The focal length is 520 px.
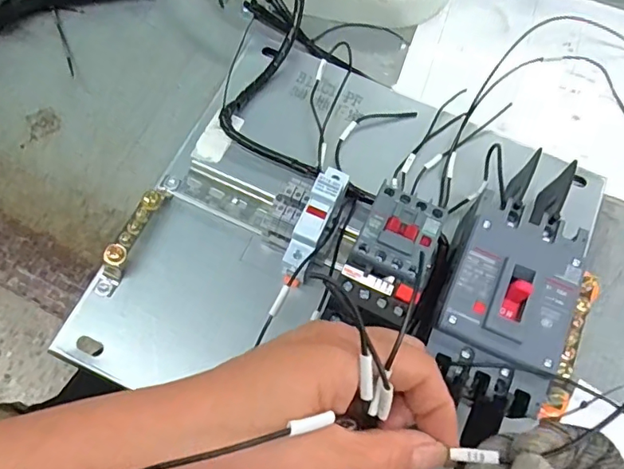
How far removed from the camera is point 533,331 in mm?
313

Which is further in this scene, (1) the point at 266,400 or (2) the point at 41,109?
(2) the point at 41,109

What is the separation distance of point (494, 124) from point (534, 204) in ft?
0.384

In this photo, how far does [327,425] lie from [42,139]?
1.159 ft

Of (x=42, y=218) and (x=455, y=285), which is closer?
(x=455, y=285)

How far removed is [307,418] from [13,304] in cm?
95.6

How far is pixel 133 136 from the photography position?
435mm

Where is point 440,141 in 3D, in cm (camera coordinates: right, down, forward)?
(10.6, -7.7, 42.9)

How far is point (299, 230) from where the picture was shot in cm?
34.2

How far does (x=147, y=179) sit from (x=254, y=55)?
0.144 meters

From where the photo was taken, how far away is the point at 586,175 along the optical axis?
1.408ft

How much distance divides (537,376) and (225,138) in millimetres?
283

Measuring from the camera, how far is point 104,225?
40.6cm

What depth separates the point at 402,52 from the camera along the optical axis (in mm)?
481

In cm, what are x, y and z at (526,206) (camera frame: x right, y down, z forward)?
(14.8, -2.0, 35.9)

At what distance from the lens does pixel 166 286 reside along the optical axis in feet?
1.242

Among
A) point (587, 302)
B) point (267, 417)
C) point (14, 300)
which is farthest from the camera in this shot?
point (14, 300)

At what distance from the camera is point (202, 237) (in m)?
0.391

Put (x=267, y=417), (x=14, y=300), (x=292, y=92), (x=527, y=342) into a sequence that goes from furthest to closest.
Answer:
1. (x=14, y=300)
2. (x=292, y=92)
3. (x=527, y=342)
4. (x=267, y=417)

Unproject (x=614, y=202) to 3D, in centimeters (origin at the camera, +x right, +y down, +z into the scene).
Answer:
(25.4, -2.7, 43.6)

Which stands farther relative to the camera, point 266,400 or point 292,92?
point 292,92

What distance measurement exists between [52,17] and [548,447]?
0.499m

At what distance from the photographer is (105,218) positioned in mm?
408
